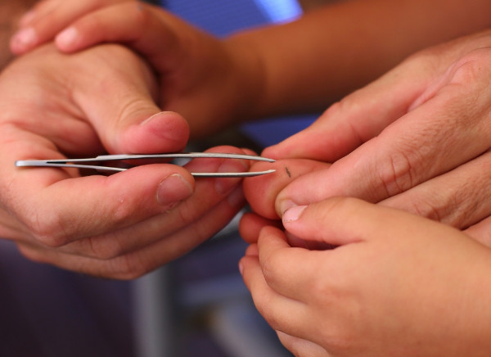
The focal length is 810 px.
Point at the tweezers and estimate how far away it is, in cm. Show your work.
Position in the image: (133, 157)
Opposite edges: (15, 162), (273, 160)
Size in the image = sqrt((273 - 15)^2 + (162 - 160)^2) = 258 px
Physical size ≈ 9.3 cm
Depth = focal length * physical size / size in the image = 810 * 9.3 / 258 = 29.2 cm
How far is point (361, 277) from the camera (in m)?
0.231
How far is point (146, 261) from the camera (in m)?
0.307
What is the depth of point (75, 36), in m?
0.338
